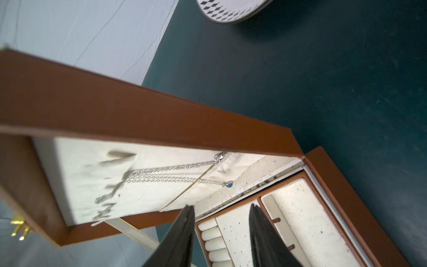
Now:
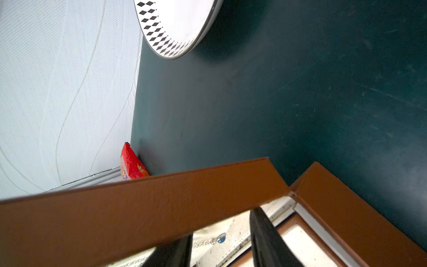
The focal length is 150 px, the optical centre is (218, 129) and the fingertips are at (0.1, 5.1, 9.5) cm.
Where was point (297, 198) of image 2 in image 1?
[306, 161]
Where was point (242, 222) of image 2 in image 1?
[251, 175]
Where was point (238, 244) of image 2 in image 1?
[241, 192]
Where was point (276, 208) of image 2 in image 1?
[286, 167]
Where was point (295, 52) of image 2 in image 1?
[334, 52]
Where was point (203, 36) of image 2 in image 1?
[257, 11]
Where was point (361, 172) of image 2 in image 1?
[353, 161]
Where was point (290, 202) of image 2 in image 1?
[299, 164]
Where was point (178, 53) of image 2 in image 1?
[227, 19]
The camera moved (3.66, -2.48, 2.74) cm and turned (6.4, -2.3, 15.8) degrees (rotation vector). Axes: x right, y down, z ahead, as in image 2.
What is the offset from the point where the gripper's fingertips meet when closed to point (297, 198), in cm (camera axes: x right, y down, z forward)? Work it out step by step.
In image 1: (306, 161)
Lens distortion: small
Without the rotation = (306, 161) rotated by (-6.4, 2.3, -15.8) degrees = (324, 152)
Shift in y = 152 - 198 = -46 px
Pixels from centre = 152 - 129 = 23 px
Depth = (focal length * move down - pixels from centre * move ahead) / shift = (150 * (-2.48) - 23 * 2.74) / (-46) = (-372 - 63.02) / (-46) = -435.02 / (-46) = 9.5 cm
Right of the camera: about 5.0 cm
Down from the camera: about 4.0 cm
Offset = (right, down, depth) - fingertips = (5.0, 4.0, 9.5) - (0.1, 5.1, 9.5) = (4.9, -1.1, 0.0) cm
Would the fingertips close on that exact spot? maybe
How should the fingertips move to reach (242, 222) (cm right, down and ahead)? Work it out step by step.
In image 1: (251, 175)
Lens distortion: small
Without the rotation = (251, 175) rotated by (-6.4, 2.3, -15.8) degrees = (273, 182)
Shift in y = 182 - 222 = -40 px
Pixels from centre = 182 - 129 = 53 px
Depth = (focal length * move down - pixels from centre * move ahead) / shift = (150 * (-2.48) - 53 * 2.74) / (-40) = (-372 - 145.22) / (-40) = -517.22 / (-40) = 12.9 cm
Right of the camera: about 2.1 cm
Down from the camera: about 7.4 cm
Offset = (right, down, depth) - fingertips = (2.1, 7.4, 12.9) - (0.1, 5.1, 9.5) = (2.0, 2.3, 3.4) cm
Would the fingertips close on that exact spot? no
